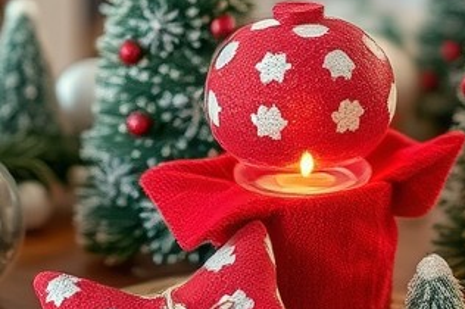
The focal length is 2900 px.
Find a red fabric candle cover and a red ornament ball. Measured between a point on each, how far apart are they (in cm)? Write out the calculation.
Red fabric candle cover: pixel (318, 230), depth ≈ 149.3 cm
Red ornament ball: pixel (299, 89), depth ≈ 147.9 cm
Offset in the image plane ≈ 7.4 cm
Depth offset = 149.3 − 147.9 = 1.4 cm
Distance = √(offset in the image plane² + depth offset²) = √(7.4² + 1.4²) = 7.5 cm
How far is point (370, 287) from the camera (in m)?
1.514
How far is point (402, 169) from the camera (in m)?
1.532
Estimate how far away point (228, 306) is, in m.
1.454
